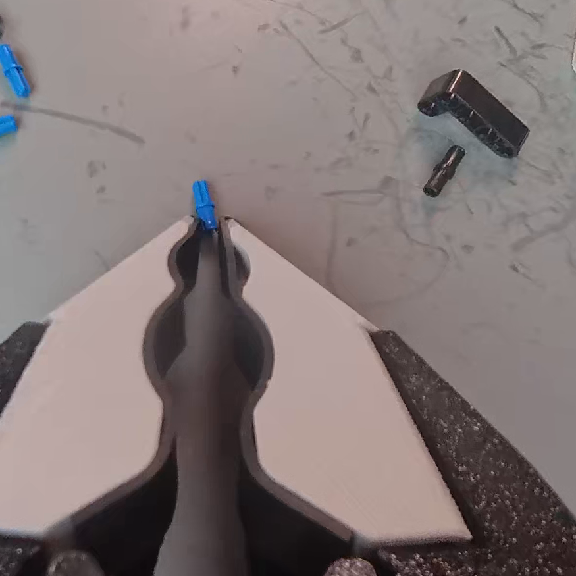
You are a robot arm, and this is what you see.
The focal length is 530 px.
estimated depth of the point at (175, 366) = 14.6 cm
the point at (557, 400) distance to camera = 16.2 cm
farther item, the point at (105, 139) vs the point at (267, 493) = The point at (105, 139)
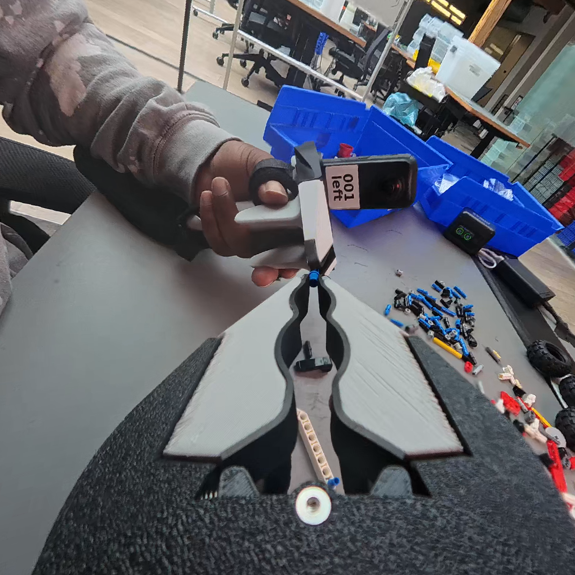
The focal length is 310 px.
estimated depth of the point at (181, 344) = 24.1 cm
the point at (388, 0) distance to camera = 195.2 cm
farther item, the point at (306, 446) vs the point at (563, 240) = The point at (563, 240)
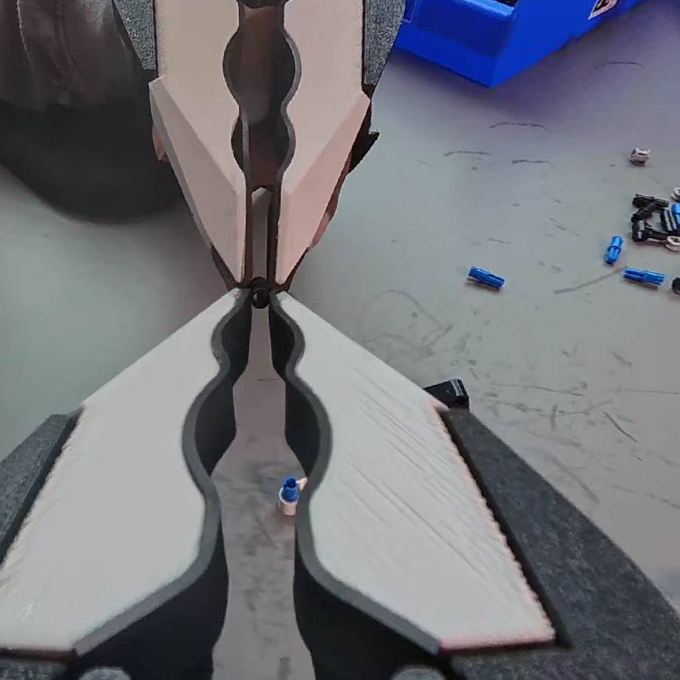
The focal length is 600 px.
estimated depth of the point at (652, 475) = 23.2 cm
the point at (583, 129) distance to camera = 39.2 cm
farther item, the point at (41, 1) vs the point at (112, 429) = The point at (41, 1)
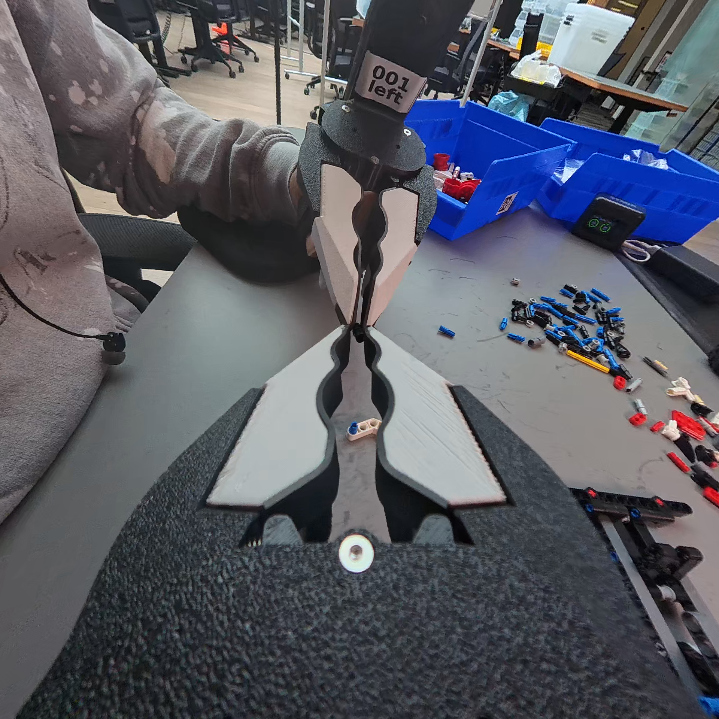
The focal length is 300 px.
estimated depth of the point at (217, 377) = 22.0 cm
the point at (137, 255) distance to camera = 37.5 cm
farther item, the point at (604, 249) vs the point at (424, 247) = The point at (604, 249)
